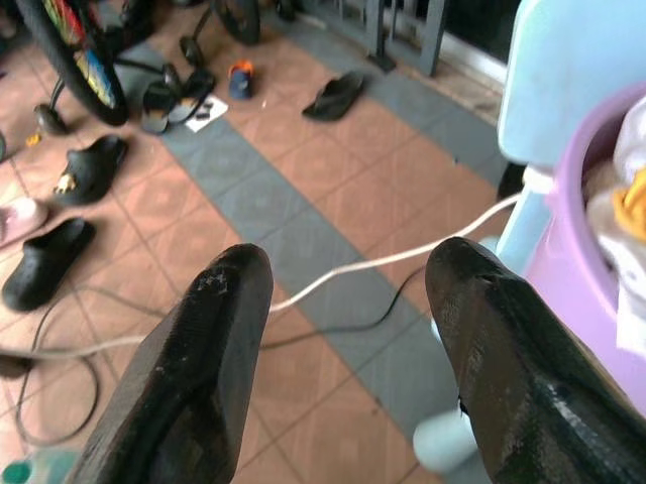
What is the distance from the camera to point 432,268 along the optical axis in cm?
10.0

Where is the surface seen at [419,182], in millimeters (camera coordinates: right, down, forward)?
(237, -152, 1038)

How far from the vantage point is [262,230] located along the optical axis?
1010 millimetres

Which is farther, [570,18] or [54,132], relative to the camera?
[54,132]

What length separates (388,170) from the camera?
3.491 ft

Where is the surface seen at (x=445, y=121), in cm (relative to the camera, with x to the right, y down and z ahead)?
(33.2, -33.5, 113.2)

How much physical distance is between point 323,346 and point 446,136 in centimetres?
65.1

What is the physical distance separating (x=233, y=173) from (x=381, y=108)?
461 millimetres

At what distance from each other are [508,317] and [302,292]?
34.14 inches

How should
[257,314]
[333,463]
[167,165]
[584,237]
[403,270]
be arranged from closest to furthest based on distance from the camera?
1. [257,314]
2. [584,237]
3. [333,463]
4. [403,270]
5. [167,165]

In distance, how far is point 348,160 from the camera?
3.577 ft

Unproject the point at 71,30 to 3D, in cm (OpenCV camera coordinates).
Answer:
(-68.2, -56.6, 108.6)

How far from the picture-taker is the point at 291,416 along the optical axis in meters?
0.801

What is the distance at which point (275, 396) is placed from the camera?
822 millimetres

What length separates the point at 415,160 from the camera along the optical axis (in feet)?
3.515

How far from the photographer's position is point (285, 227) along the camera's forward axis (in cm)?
100.9

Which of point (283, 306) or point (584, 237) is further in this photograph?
point (283, 306)

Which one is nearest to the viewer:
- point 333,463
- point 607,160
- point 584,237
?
point 584,237

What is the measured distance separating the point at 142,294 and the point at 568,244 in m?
0.916

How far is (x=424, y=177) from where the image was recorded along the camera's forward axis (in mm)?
1043

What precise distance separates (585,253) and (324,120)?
99.4cm

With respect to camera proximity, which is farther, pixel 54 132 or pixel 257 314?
pixel 54 132

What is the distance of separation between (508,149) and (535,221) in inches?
5.31
